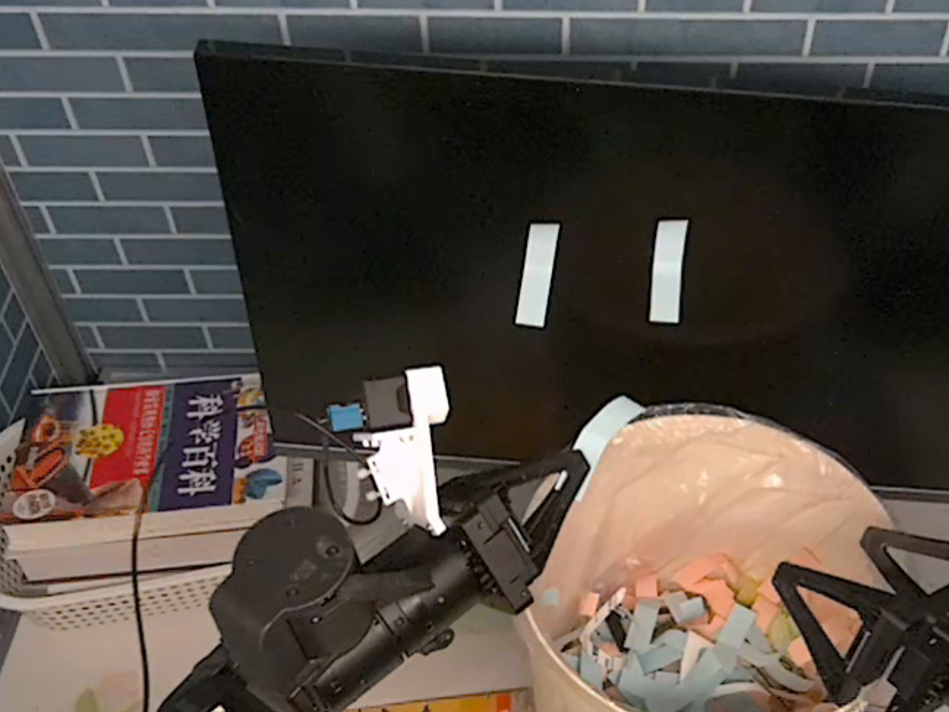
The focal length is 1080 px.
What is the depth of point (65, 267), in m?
1.151
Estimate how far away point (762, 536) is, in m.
0.864
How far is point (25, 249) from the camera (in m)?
1.102
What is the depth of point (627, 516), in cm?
83.8
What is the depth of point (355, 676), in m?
0.560
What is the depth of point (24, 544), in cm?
95.2
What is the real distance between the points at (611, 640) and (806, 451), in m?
0.230
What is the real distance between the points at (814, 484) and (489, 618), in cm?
29.2
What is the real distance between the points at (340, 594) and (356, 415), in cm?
11.7
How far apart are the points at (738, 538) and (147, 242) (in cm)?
69.0
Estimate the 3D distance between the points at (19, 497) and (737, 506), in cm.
62.9
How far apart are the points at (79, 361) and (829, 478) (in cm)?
87.6
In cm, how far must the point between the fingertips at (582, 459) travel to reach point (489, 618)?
11.0
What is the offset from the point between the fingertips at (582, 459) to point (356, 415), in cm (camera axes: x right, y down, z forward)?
-12.2, -2.3, -6.8
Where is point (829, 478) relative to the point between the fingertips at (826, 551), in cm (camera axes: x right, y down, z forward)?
3.8, -4.1, 14.1
